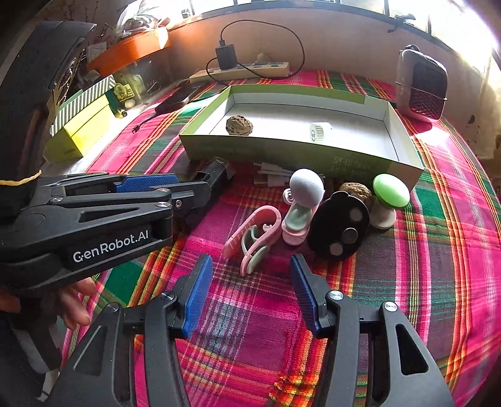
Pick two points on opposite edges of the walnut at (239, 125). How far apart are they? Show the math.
Real span ≈ 3.0 cm
Edge pixels: (225, 124), (253, 126)
Apparent span = √((253 - 225)² + (126 - 124)²) = 28 px
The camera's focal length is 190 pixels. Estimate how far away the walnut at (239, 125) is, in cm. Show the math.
Depth = focal length × real span / apparent span = 190 × 3.0 / 28 = 20.4 cm
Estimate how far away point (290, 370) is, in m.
0.084
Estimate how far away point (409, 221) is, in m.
0.126
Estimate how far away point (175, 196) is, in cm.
11.1
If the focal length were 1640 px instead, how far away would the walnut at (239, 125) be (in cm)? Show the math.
Depth = focal length × real span / apparent span = 1640 × 3.0 / 28 = 175.7 cm
